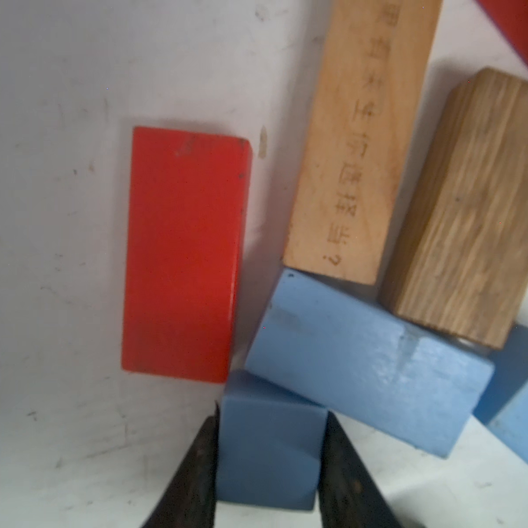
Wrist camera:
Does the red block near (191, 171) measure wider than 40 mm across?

nope

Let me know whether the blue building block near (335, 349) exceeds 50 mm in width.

nope

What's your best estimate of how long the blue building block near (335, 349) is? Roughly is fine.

approx. 59 mm

